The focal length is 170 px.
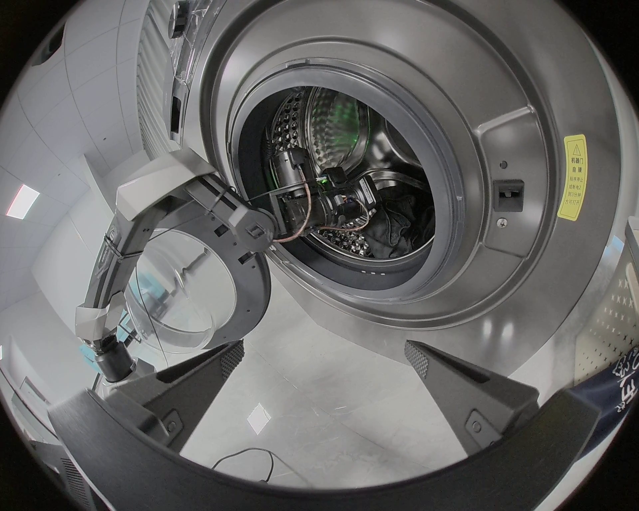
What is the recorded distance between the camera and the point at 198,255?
0.314 metres

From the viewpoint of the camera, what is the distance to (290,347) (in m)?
0.623

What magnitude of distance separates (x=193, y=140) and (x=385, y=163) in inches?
16.30

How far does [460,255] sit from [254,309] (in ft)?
1.386

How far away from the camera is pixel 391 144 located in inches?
12.88

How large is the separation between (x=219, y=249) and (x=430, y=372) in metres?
0.376

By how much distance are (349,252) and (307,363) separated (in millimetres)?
433

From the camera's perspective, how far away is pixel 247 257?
0.348 metres

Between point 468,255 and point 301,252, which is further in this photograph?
point 301,252

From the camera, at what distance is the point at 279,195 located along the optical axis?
0.752 ft

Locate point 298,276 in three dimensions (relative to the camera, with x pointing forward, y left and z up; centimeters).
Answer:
(40.5, 5.0, -4.9)

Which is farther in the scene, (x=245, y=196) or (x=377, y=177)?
(x=377, y=177)

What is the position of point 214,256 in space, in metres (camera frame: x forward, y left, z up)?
(0.330, 0.221, -0.002)

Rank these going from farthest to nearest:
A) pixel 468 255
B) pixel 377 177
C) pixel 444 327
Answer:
pixel 377 177 → pixel 444 327 → pixel 468 255

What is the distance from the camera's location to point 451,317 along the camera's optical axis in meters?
0.178

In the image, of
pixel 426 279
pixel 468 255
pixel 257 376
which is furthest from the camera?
pixel 257 376

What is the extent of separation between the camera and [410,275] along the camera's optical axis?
21.3 centimetres

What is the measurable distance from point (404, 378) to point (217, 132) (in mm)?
657

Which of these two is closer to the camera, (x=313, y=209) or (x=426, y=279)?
(x=426, y=279)

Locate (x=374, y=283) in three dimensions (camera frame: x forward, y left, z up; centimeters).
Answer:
(27.4, -8.9, -4.5)

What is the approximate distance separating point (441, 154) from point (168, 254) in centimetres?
43.6

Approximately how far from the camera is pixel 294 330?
684 millimetres

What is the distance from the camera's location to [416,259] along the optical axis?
233 mm
